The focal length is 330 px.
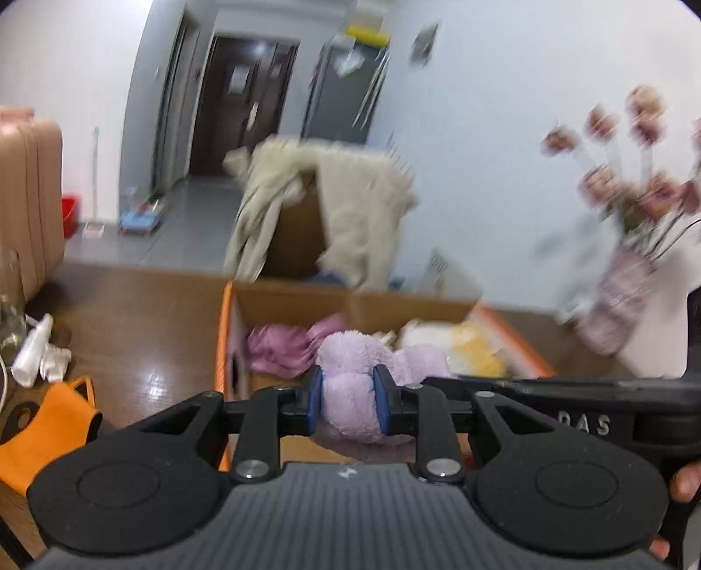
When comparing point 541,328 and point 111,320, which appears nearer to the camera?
point 111,320

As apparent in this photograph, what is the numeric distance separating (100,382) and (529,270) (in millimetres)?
1072

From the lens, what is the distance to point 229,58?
10.724 feet

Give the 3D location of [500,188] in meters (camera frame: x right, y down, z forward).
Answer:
(0.558, -0.382, 1.074)

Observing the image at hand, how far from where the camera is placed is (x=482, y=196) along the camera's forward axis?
1.18m

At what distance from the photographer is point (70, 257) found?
5.426 ft

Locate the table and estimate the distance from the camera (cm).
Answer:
[131, 350], 28.9 cm

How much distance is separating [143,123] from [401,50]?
2227 mm

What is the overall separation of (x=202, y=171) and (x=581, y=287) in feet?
14.75

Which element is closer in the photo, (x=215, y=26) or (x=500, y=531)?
(x=500, y=531)

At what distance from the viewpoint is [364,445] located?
0.437ft

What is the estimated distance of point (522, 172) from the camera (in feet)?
3.16

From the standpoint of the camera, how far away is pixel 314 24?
10.621 ft

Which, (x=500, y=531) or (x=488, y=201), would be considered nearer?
(x=500, y=531)

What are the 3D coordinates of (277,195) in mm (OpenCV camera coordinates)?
(-206, -279, 903)

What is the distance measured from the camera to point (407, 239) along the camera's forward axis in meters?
1.79

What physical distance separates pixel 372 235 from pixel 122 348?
2.629 feet

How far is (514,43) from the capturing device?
36.01 inches
